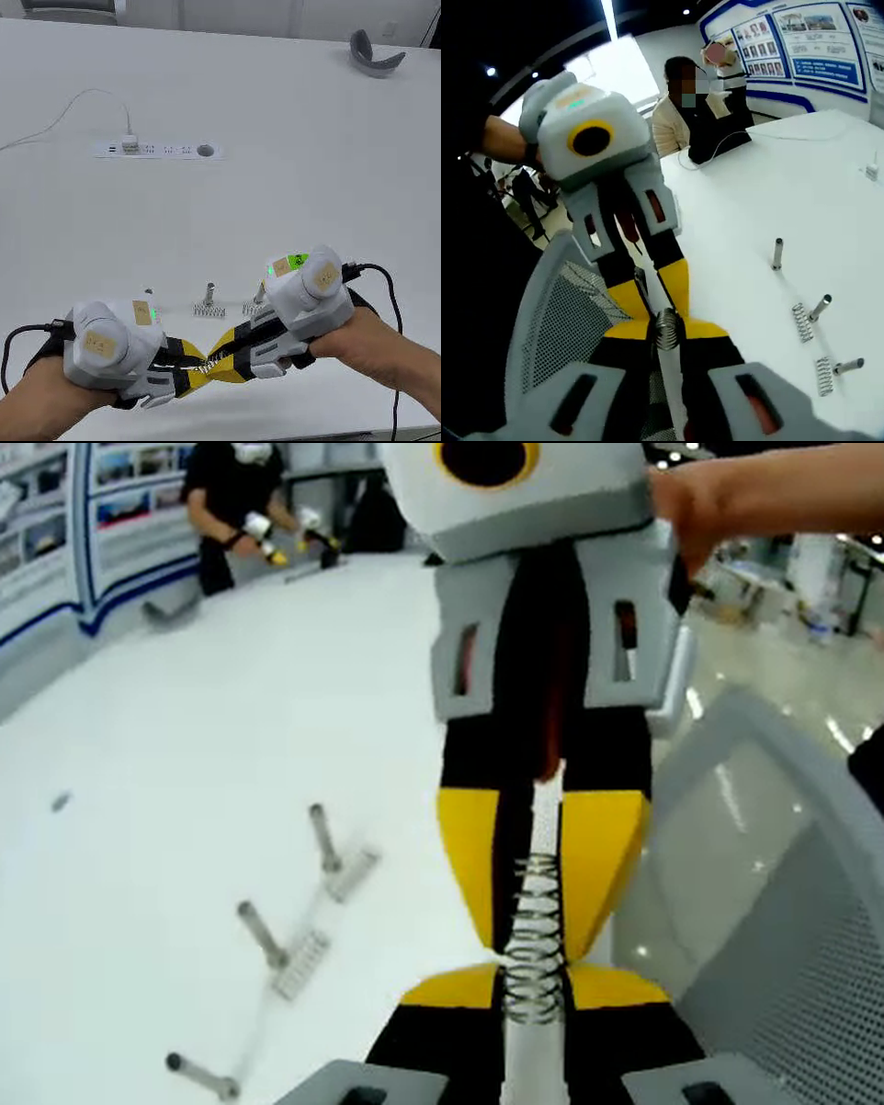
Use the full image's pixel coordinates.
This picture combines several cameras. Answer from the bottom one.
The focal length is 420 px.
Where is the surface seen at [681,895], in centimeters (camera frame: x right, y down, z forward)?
(17.2, 9.2, 26.2)

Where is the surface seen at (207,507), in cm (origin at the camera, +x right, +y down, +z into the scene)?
(-83.3, -85.9, 102.8)

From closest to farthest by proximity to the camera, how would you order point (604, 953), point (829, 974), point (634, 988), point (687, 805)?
point (634, 988) < point (829, 974) < point (604, 953) < point (687, 805)

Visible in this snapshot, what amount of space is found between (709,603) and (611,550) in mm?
5674

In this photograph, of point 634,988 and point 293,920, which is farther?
point 293,920

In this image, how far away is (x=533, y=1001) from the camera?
10.1cm

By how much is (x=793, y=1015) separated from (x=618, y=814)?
0.579ft

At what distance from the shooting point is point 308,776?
0.397 metres

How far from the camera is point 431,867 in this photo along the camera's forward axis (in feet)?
1.013

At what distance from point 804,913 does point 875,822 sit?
2.59 inches

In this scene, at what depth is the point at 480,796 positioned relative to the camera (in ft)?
0.375

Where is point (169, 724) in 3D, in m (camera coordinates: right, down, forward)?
(-0.380, -0.065, 0.484)

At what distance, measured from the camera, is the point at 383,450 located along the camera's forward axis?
0.302 ft

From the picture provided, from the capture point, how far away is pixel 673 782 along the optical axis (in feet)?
1.013

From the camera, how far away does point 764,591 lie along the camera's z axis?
3.866m

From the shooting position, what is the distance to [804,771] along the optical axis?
18.4cm

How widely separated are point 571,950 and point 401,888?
8.17 inches

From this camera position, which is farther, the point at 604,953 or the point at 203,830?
the point at 203,830

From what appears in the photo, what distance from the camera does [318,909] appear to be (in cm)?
27.7

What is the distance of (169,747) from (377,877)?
1.119 feet

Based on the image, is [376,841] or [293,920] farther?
[376,841]

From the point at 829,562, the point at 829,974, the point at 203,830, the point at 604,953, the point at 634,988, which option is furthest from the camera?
the point at 829,562

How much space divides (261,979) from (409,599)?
90.7 cm
